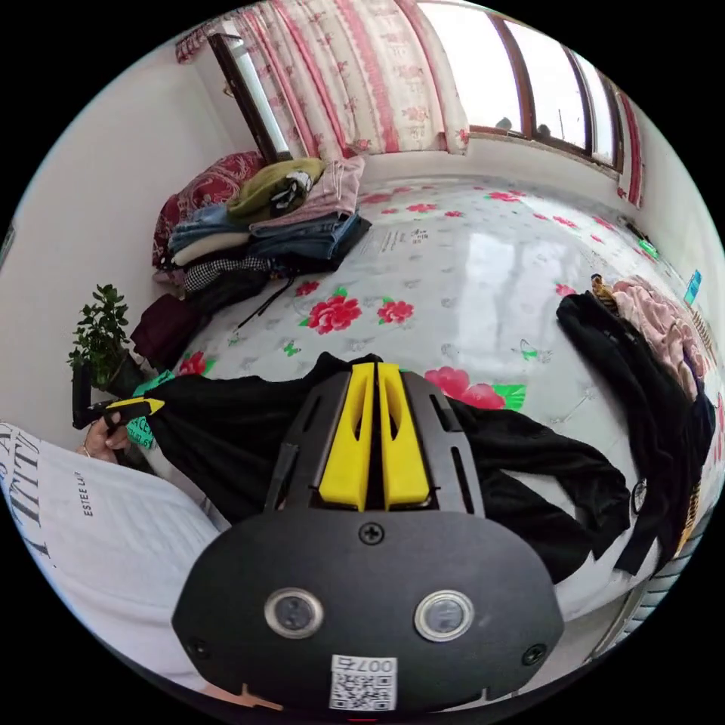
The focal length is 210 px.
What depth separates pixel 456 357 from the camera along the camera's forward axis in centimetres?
41.8

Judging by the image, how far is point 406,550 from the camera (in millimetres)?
40

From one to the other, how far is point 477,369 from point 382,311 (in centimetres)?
28.1

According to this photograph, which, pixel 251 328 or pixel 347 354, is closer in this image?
pixel 347 354

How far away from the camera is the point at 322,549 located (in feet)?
0.134

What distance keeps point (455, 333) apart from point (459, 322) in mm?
39

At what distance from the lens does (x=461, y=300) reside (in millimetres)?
501

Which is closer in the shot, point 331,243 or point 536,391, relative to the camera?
point 536,391

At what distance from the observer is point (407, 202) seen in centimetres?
101.6

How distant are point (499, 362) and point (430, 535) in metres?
0.436

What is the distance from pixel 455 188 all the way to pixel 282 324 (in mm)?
1492

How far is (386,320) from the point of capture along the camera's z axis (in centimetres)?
52.3

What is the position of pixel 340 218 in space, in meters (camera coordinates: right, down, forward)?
(-0.077, -0.507, 0.608)

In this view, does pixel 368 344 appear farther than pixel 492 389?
Yes

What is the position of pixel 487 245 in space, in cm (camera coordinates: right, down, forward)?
(45.2, -45.1, 62.1)

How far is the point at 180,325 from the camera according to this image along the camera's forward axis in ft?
2.176

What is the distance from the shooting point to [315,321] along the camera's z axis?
59.0cm
